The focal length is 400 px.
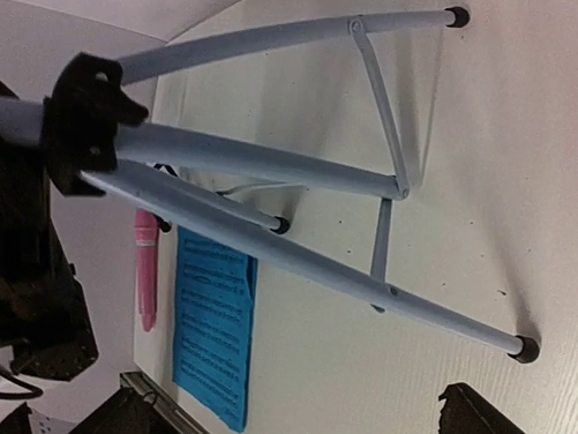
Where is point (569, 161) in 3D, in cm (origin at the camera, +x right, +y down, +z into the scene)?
(20.7, -4.1, 24.1)

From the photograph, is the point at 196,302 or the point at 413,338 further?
the point at 196,302

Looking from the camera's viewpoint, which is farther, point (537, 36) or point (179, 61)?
point (537, 36)

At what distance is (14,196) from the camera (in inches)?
5.25

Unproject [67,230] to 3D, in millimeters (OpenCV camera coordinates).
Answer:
(-434, 27, 696)

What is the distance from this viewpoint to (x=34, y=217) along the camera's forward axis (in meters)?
0.144

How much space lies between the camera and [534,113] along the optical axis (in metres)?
0.262

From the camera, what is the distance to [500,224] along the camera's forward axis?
28.2 centimetres

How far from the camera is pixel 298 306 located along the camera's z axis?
0.441m

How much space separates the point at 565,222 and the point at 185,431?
64.3 cm

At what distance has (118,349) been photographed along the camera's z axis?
782mm

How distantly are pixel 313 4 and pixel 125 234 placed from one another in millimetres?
582

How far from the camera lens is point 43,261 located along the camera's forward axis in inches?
6.25

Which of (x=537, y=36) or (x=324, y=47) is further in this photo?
(x=324, y=47)

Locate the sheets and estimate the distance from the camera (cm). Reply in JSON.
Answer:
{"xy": [211, 326], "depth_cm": 56.6}

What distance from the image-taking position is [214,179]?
1.921 feet

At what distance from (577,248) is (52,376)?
0.420 meters

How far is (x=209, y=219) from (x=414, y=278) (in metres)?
0.238
